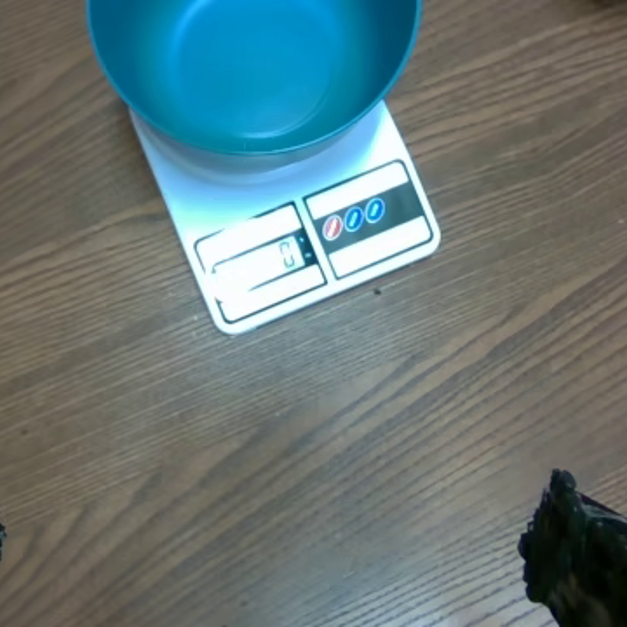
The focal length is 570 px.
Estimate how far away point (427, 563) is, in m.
0.345
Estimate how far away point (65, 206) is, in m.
0.371
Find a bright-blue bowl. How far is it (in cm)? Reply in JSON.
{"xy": [251, 75], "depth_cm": 34.2}
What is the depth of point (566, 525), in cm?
9.0
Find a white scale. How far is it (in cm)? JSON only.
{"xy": [302, 227], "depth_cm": 35.0}
